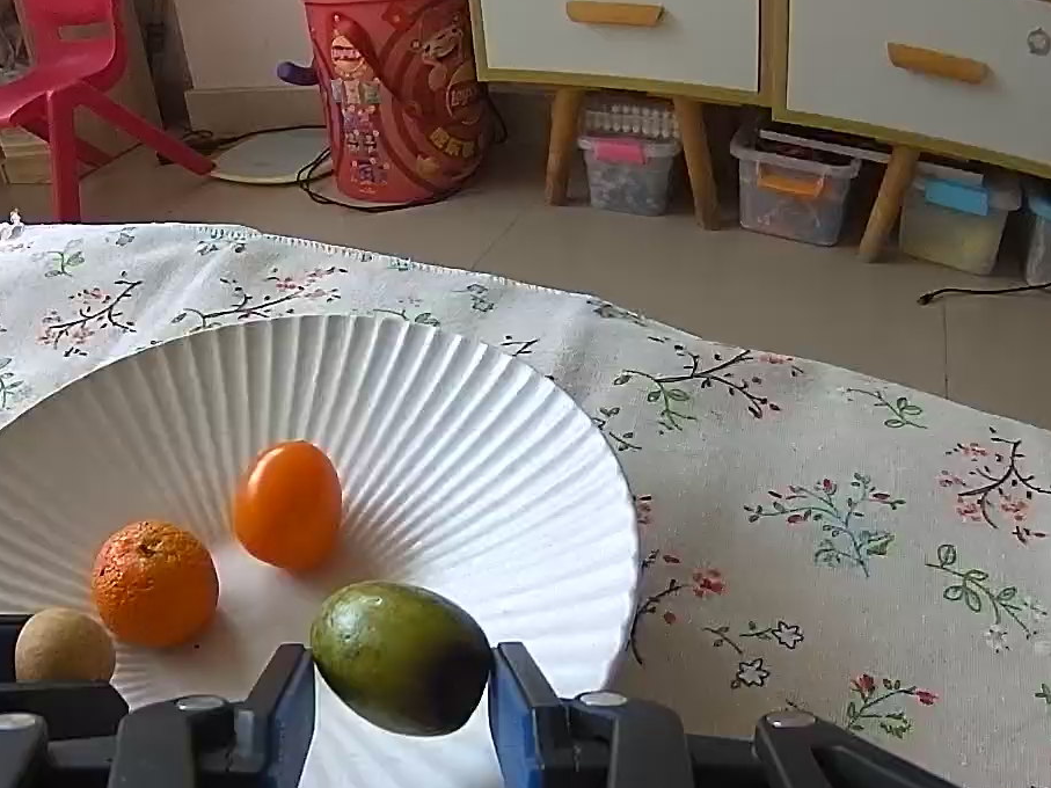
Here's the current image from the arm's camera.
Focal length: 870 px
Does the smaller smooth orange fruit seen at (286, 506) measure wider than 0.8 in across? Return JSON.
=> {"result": true}
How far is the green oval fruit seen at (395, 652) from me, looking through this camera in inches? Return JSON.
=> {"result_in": 5.3}
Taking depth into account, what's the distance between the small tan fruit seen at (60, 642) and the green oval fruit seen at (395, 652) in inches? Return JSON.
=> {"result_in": 3.7}
